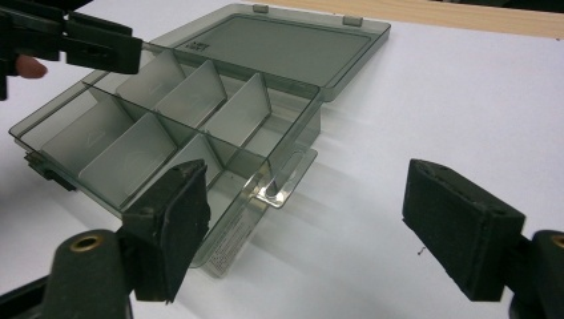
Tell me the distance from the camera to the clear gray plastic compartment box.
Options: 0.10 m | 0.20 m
0.20 m

